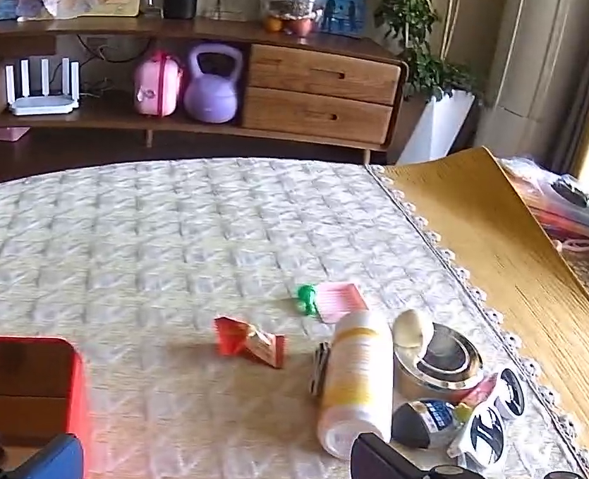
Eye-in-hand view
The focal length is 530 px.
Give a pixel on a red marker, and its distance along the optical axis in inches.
No red marker in view

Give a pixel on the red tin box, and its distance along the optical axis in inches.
75,410, 9.4 in

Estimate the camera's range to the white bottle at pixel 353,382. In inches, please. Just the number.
12.4

